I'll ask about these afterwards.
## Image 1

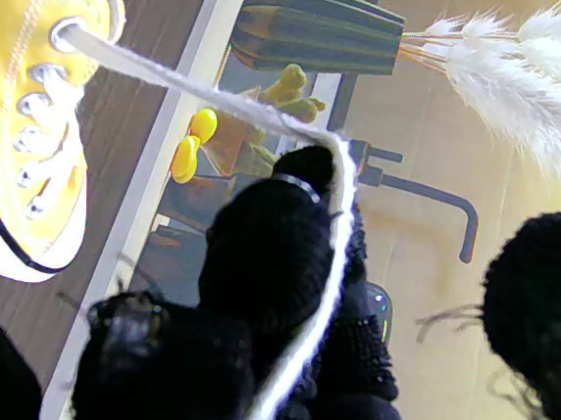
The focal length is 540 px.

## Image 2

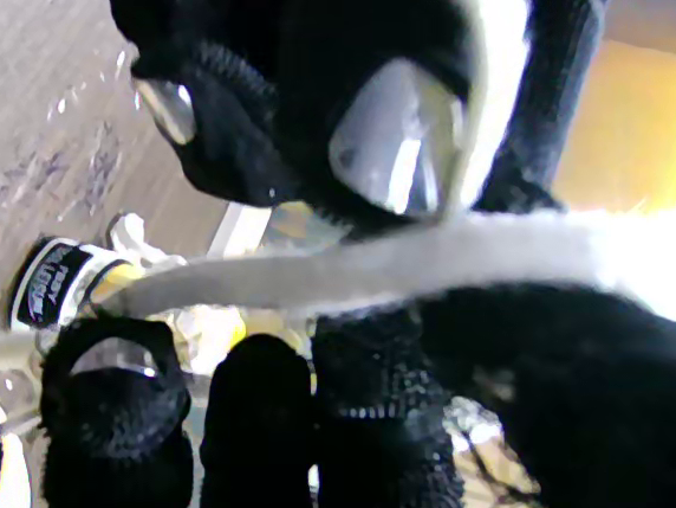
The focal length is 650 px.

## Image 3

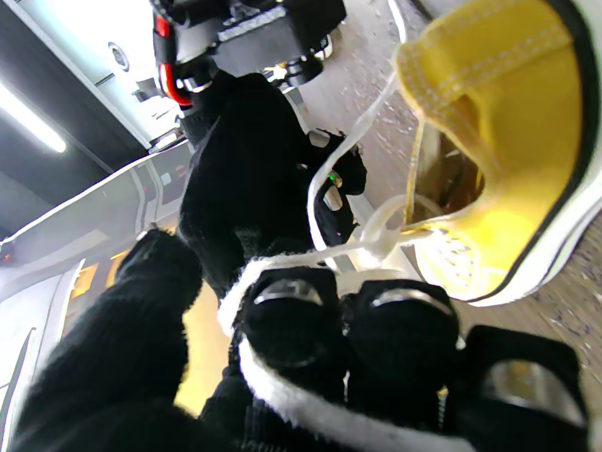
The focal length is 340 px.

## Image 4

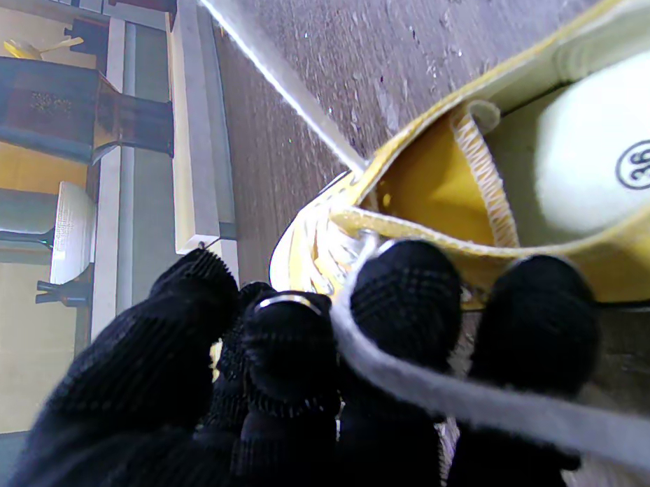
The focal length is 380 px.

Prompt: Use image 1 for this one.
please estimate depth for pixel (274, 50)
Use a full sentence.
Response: The distance between the lens and pixel (274, 50) is 658 millimeters.

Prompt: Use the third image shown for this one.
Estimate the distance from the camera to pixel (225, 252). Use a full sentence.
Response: The distance between the lens and pixel (225, 252) is 165 millimeters.

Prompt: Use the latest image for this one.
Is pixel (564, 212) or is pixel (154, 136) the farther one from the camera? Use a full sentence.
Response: Between pixel (564, 212) and pixel (154, 136), the more distant from the lens is pixel (154, 136).

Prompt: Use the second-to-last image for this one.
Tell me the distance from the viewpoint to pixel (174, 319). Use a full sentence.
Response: The distance from the camera to pixel (174, 319) is 69 millimeters.

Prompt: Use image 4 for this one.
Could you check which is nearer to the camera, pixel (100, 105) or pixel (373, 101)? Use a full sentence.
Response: Between pixel (100, 105) and pixel (373, 101), the one more in the foreground is pixel (373, 101).

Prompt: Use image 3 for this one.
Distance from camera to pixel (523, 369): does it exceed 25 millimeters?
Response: yes

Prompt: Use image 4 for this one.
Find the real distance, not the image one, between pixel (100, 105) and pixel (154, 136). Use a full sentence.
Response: In the real scene, pixel (100, 105) and pixel (154, 136) are separated by 89 millimeters, point to point.

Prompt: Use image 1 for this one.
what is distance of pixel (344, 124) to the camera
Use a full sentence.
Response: Looking through the camera, pixel (344, 124) is about 639 millimeters away.

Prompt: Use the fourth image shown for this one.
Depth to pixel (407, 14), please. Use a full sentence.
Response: From the look of it, pixel (407, 14) is 203 millimeters from the camera.

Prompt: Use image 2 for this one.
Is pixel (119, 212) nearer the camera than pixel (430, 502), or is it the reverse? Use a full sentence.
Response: Between pixel (119, 212) and pixel (430, 502), the one closer to the camera is pixel (430, 502).

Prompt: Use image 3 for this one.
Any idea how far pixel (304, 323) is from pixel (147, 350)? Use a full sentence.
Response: Taking depth into account, pixel (304, 323) and pixel (147, 350) are 30 millimeters apart.

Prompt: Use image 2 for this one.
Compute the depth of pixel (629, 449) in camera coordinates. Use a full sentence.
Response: The z-distance from the camera to pixel (629, 449) is 61 millimeters.

